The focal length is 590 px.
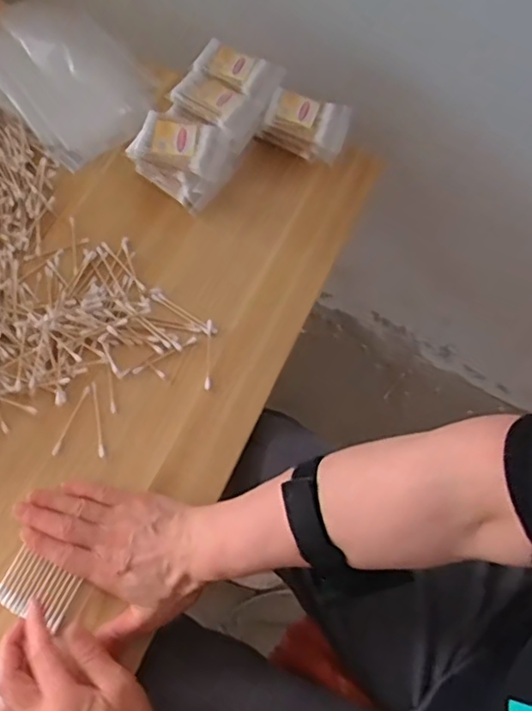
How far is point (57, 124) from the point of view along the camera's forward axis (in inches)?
22.77

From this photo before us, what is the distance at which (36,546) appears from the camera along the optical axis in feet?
1.45

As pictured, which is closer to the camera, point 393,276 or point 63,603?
point 63,603

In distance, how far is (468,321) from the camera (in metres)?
0.91

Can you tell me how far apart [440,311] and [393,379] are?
0.467 feet

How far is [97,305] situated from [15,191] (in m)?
0.16

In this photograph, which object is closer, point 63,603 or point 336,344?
point 63,603

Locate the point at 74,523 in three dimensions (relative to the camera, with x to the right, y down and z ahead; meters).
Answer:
(-0.152, 0.133, 0.451)

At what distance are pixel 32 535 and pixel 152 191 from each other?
0.35 metres

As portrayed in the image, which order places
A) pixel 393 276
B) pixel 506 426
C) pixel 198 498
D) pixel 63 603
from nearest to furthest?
pixel 506 426 < pixel 63 603 < pixel 198 498 < pixel 393 276

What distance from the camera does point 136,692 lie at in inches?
15.09

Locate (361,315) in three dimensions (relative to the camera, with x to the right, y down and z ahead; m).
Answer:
(0.148, -0.066, 0.991)

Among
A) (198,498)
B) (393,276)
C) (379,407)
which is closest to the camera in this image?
(198,498)

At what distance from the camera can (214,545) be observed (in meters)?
0.43

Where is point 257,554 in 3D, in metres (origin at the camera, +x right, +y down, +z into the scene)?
(-0.008, 0.135, 0.411)

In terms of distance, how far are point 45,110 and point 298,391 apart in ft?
1.91

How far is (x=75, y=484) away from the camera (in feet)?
1.54

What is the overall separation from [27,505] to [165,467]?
0.12 meters

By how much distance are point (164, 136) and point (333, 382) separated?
547mm

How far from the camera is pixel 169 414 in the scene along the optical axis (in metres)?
0.52

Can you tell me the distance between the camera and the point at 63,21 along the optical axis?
62.2 cm

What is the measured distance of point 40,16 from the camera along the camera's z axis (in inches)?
24.17

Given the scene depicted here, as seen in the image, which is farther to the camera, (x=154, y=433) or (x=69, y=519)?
(x=154, y=433)
